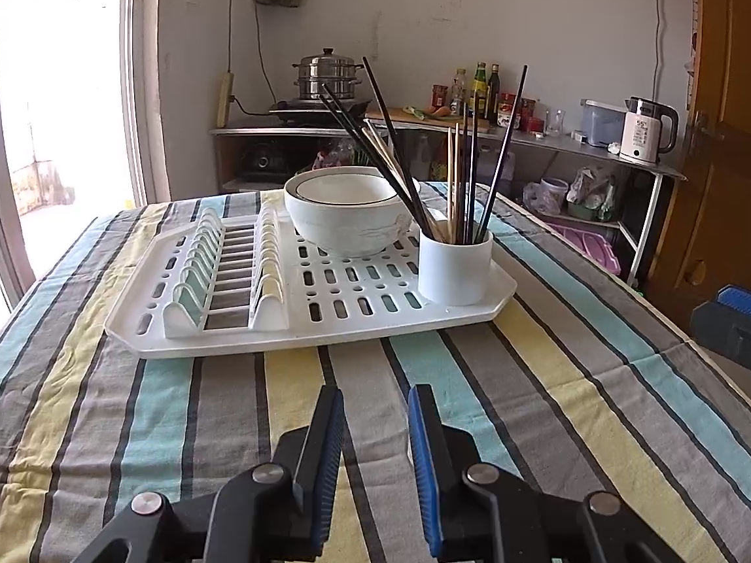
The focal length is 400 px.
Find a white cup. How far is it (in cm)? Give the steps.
Pixel: (454, 273)
Endpoints: (419, 268), (490, 268)
Size in pixels = 490 − 419 = 71 px
True size ≈ 6.5 cm
Distance from the camera = focal length × true size / size in pixels = 400 × 6.5 / 71 = 36.6 cm
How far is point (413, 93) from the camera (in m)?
1.65
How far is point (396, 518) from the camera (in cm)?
19.8
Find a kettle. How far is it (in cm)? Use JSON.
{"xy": [644, 119], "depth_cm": 107.0}
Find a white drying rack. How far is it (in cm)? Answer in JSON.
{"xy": [214, 285], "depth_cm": 39.1}
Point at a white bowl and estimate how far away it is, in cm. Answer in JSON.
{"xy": [349, 211], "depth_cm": 38.6}
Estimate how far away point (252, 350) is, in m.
0.30
